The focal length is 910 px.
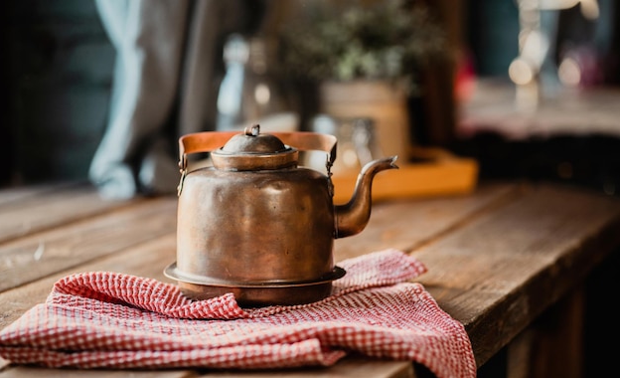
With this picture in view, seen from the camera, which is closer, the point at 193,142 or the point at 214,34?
the point at 193,142

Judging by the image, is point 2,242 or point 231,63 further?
point 231,63

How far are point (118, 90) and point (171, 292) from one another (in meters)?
1.09

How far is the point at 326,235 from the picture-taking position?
1.00 m

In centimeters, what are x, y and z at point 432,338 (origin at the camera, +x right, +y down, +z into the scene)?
(12, 15, 91)

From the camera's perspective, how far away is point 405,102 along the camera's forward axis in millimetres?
2322

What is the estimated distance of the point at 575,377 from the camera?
1.84 metres

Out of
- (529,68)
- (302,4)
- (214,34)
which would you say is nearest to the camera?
(214,34)

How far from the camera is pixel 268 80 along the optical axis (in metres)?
2.04

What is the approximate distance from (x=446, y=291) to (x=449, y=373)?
287mm

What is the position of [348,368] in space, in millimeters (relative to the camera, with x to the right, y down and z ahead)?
(36, 168, 855)

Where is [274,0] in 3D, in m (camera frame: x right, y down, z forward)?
(-0.08, -0.45, 2.17)

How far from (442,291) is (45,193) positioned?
1.08 m

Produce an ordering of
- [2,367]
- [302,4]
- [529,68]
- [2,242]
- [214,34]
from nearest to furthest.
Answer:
1. [2,367]
2. [2,242]
3. [214,34]
4. [302,4]
5. [529,68]

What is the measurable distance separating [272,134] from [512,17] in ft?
21.9

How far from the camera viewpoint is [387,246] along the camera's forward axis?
1.47 metres

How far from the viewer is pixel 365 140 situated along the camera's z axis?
1931 millimetres

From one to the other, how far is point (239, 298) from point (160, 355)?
0.51ft

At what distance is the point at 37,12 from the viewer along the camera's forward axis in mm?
2053

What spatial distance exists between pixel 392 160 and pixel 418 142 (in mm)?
1581

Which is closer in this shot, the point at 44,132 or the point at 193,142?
the point at 193,142

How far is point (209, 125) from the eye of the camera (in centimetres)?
201

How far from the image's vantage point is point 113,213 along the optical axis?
69.4 inches
